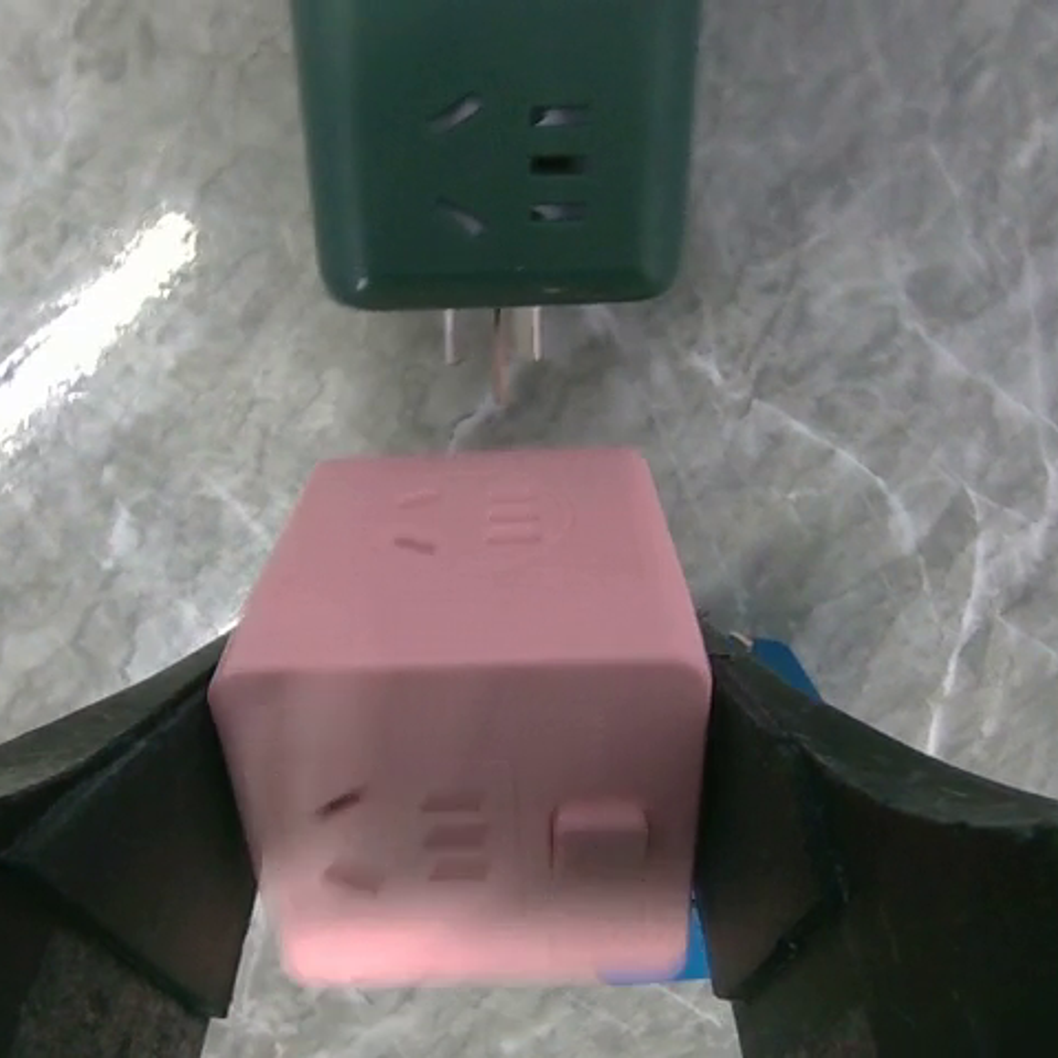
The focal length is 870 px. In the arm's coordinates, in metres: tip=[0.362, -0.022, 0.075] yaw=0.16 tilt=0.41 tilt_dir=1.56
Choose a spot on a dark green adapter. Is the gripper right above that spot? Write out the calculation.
Dark green adapter: pixel (497, 144)
Where the gripper would land: (477, 632)
Offset right in the image: about 0.004 m
Offset up in the image: about 0.077 m
Image right, in the arm's axes = (cos(yaw), sin(yaw)) = (cos(0.16), sin(0.16)) = (0.987, 0.159)
Image up, in the arm's axes = (-sin(yaw), cos(yaw)) = (-0.159, 0.987)
Move = offset right * image right + offset up * image up = 0.004 * (0.987, 0.159) + 0.077 * (-0.159, 0.987) = (-0.008, 0.077) m
Target = tip + move = (0.362, -0.022) + (-0.008, 0.077) = (0.354, 0.055) m
Length of the move = sqrt((-0.008)^2 + 0.077^2) = 0.077 m
Lined up (within 0.02 m)? 0.077 >= 0.02, so no
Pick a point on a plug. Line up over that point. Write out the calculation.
Plug: pixel (459, 728)
Where the gripper would land: (477, 632)
Offset right in the image: about -0.003 m
Offset up in the image: about 0.017 m (measured in the arm's xy plane; from this camera angle, the point appears below the landing spot)
Image right, in the arm's axes = (cos(yaw), sin(yaw)) = (cos(0.16), sin(0.16)) = (0.987, 0.159)
Image up, in the arm's axes = (-sin(yaw), cos(yaw)) = (-0.159, 0.987)
Move = offset right * image right + offset up * image up = -0.003 * (0.987, 0.159) + 0.017 * (-0.159, 0.987) = (-0.006, 0.016) m
Target = tip + move = (0.362, -0.022) + (-0.006, 0.016) = (0.356, -0.006) m
Length of the move = sqrt((-0.006)^2 + 0.016^2) = 0.017 m
Lined up to begin with (within 0.02 m)? 0.017 < 0.02, so yes
